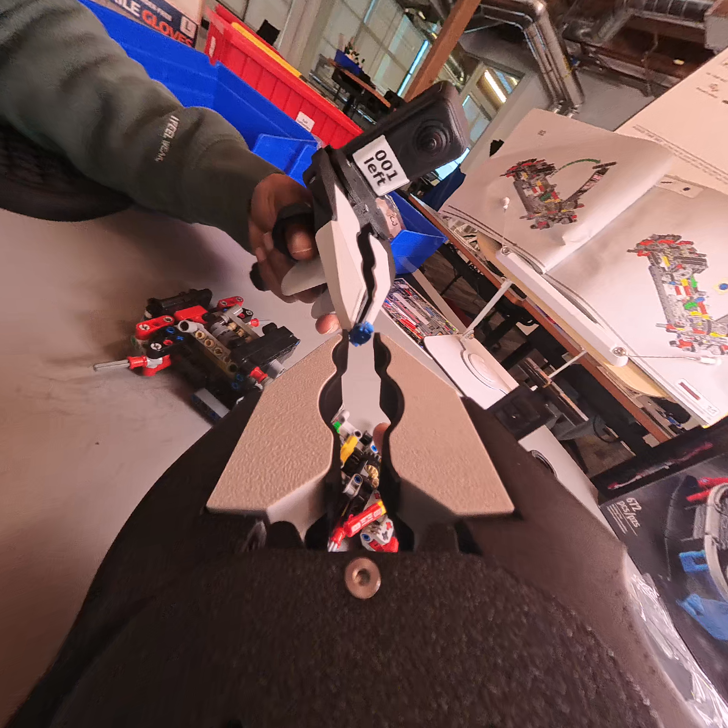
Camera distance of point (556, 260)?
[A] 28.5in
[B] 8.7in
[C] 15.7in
C
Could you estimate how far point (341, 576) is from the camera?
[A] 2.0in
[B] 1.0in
A
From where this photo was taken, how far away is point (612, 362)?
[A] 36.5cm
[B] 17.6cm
A
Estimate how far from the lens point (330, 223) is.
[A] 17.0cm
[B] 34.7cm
A
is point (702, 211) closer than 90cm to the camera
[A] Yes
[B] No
A
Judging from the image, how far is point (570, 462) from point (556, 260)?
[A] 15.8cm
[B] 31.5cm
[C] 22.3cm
B
